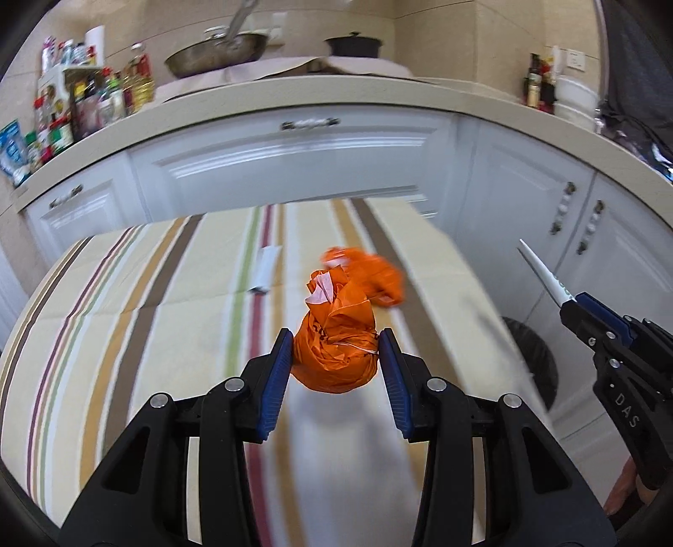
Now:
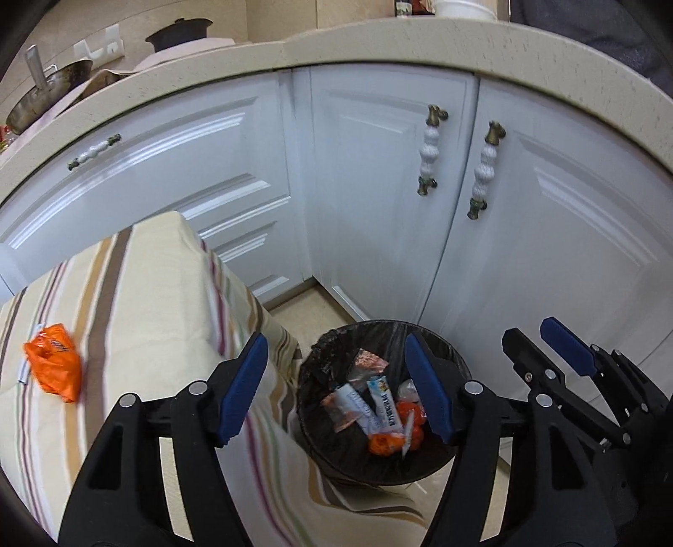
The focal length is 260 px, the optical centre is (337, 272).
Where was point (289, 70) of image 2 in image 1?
[459, 115]
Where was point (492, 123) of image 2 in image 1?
[600, 201]
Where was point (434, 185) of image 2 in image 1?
[559, 229]
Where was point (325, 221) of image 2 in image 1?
[460, 239]
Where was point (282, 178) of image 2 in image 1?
[437, 197]
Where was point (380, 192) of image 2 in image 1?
[518, 226]
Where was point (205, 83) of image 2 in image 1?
[405, 105]
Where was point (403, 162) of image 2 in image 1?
[541, 210]
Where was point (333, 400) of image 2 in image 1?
hidden
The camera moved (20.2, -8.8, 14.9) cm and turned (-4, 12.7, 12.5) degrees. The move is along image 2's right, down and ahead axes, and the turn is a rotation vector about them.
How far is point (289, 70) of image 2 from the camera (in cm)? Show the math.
In image 1: (459, 115)
Lens distortion: too large to triangulate
Depth by eye ≈ 41.9 cm
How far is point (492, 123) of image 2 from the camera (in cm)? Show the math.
In image 1: (600, 201)
Lens distortion: too large to triangulate
Depth by eye ≈ 19.2 cm
